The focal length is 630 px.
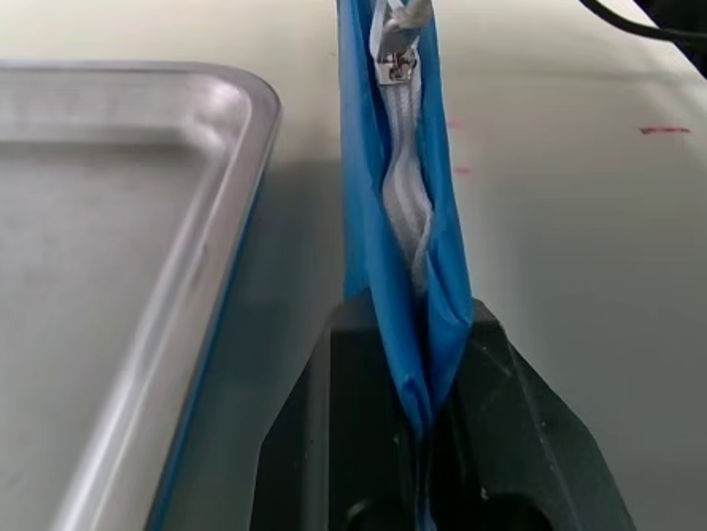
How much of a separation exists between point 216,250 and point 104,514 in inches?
2.86

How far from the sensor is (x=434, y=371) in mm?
71

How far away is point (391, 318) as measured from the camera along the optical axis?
0.240ft

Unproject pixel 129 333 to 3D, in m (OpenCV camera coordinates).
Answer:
(-0.064, 0.019, 0.178)

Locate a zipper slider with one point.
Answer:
(394,62)

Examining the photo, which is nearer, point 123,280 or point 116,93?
point 123,280

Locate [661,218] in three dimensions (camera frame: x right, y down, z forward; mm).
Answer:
(107, -16, 218)

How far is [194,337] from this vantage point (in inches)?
5.66

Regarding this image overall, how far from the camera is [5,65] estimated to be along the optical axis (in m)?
0.244

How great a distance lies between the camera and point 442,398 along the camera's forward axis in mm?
70

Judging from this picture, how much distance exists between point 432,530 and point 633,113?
0.255 meters

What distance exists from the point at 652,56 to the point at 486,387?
1.019 feet

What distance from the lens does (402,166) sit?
0.091 m

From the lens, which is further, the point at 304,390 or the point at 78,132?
the point at 78,132

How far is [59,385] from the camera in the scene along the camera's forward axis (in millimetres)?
164

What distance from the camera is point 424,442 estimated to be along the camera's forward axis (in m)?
0.069

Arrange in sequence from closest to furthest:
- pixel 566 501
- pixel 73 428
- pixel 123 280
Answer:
pixel 566 501, pixel 73 428, pixel 123 280

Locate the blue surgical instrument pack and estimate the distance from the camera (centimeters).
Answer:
(410,228), 8.3 centimeters
